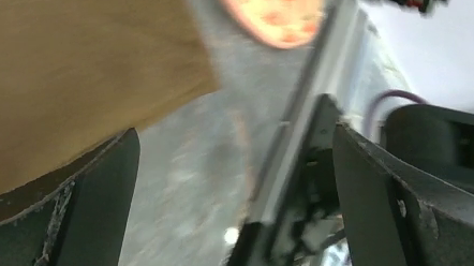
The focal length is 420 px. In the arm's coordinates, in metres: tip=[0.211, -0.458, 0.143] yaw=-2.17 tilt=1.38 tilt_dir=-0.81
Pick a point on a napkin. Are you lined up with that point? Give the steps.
Napkin: pixel (20, 10)
Where the gripper would land if lowered straight down: (64, 185)
Gap right in the picture ≈ -0.044 m
Gap up in the picture ≈ 0.092 m
Picture right, in the arm's axes = (cos(yaw), sin(yaw)) = (cos(-2.17), sin(-2.17)) = (-0.564, -0.826)
Picture up, in the arm's axes = (-sin(yaw), cos(yaw)) = (0.826, -0.564)
Move = gap right × picture right + gap up × picture up = -0.044 × (-0.564, -0.826) + 0.092 × (0.826, -0.564) = (0.101, -0.016) m
Goal = tip + move = (0.211, -0.458) + (0.101, -0.016) = (0.312, -0.474) m
Length of the move = √(0.101² + (-0.016)²) = 0.102 m
Lined up (within 0.02 m)? 0.102 ≥ 0.02, so no
